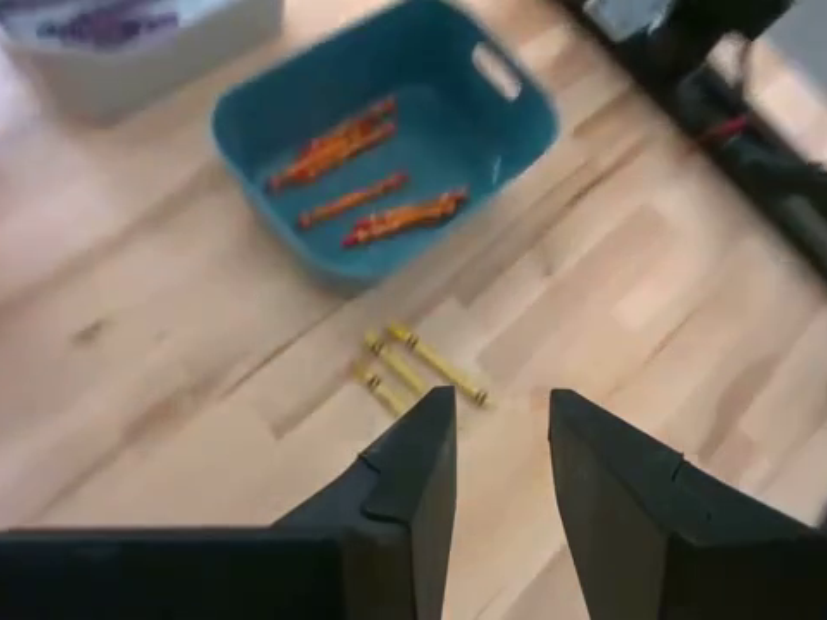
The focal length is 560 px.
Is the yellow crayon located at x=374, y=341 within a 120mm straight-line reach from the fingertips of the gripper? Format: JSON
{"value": false}
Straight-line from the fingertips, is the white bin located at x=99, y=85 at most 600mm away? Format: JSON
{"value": true}
